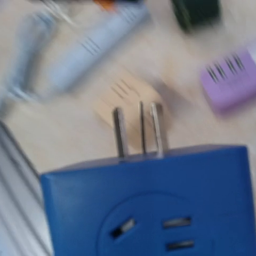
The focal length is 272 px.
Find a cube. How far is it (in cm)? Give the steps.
Position in the image: (150, 202)
Opposite edges: (40, 178), (251, 178)
Size in the image = 251 - 40 = 211 px
True size ≈ 5.6 cm
Depth = focal length · true size / size in the image = 272 · 5.6 / 211 = 7.2 cm
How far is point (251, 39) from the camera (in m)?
0.325
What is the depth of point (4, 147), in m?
0.378
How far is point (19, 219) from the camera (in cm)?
31.6
